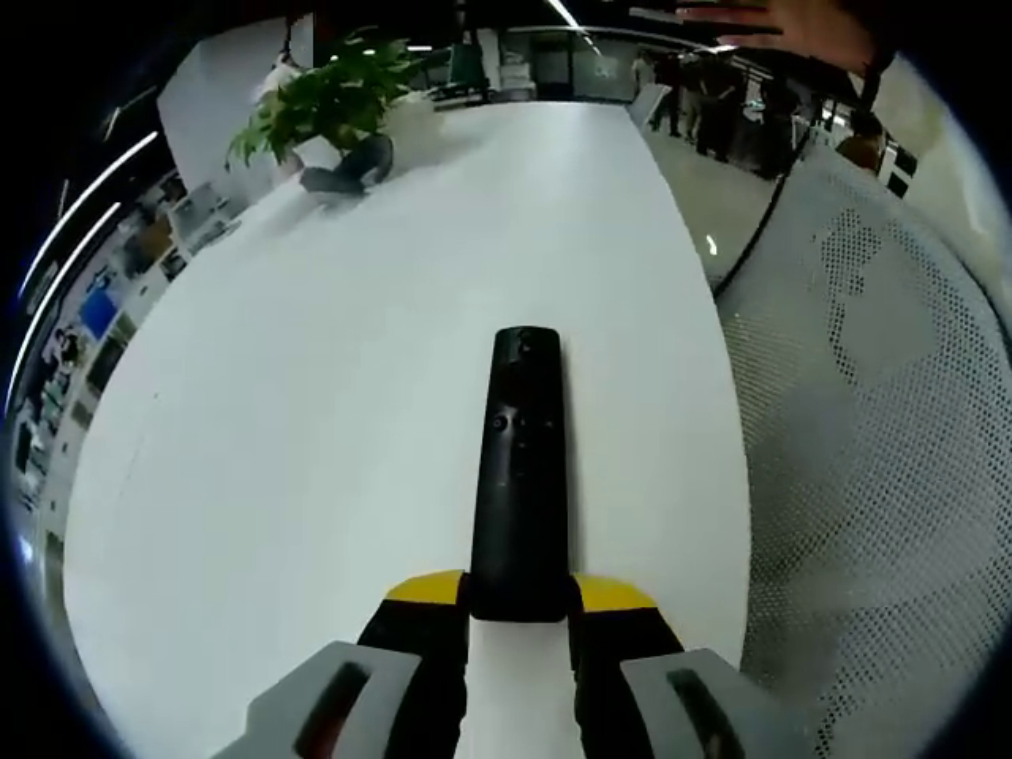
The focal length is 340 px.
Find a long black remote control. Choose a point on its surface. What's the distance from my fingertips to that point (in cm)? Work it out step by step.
Where the fingertips would meet: at (515, 532), depth ≈ 12.4 cm
Long black remote control: at (517, 584), depth ≈ 10.8 cm
Ahead = object depth - fingertip depth = 10.8 - 12.4 = -1.6 cm
Right of the fingertips ≈ 0.1 cm
Down from the fingertips ≈ 1.5 cm
Total distance = sqrt(ahead^2 + right^2 + down^2) = sqrt((-1.6)^2 + 0.1^2 + 1.5^2) = 2.2 cm
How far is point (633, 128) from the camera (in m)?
0.56
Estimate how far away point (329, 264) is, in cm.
28.6
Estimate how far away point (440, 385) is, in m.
0.19
